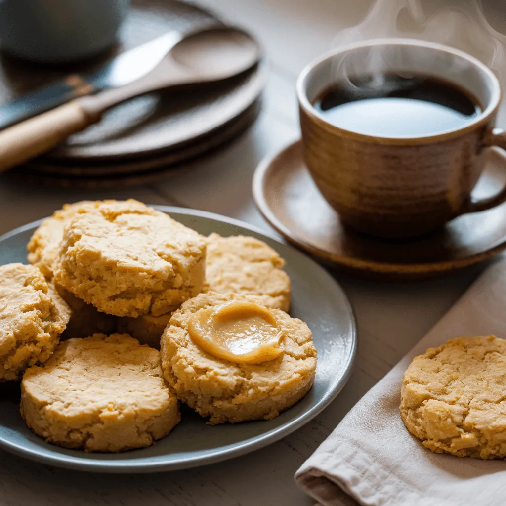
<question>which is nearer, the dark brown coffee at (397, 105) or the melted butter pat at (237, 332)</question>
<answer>The melted butter pat.</answer>
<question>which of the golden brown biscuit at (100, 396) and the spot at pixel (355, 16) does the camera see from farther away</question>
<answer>The spot at pixel (355, 16).</answer>
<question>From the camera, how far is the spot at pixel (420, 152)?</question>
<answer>46.4 cm.</answer>
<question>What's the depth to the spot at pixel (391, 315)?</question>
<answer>49.0 cm.</answer>
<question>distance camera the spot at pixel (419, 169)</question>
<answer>47.1 cm.</answer>
